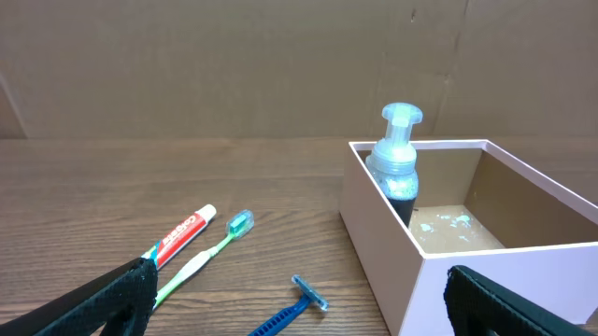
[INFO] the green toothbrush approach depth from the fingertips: 8 inches.
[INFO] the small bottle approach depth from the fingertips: 7 inches.
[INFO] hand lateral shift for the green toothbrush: Left 3 inches.
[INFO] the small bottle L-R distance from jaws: Right 3 inches.
